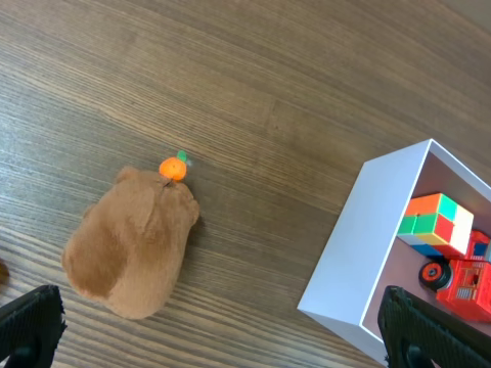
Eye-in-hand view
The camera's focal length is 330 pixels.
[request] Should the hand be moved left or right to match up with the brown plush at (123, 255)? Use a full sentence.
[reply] For alignment with the brown plush at (123, 255), the direction of travel is left.
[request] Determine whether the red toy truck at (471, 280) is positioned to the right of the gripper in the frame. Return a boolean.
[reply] true
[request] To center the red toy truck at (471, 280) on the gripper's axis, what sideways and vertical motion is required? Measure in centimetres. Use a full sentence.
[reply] Aligning the claw with the red toy truck at (471, 280) in the gripper's own frame takes 25.3 cm right and 16.3 cm down.
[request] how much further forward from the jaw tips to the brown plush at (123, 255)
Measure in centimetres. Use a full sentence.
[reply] Projected onto the approach axis, the distance from the fingertips to the brown plush at (123, 255) comes to 10.4 cm.
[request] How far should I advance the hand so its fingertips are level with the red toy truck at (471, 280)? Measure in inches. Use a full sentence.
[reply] For the fingertips to be even with the red toy truck at (471, 280), the arm must advance 7.4 in.
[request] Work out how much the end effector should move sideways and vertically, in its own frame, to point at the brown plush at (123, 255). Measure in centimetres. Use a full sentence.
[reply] Aligning the claw with the brown plush at (123, 255) in the gripper's own frame takes 6.5 cm left and 6.5 cm down.
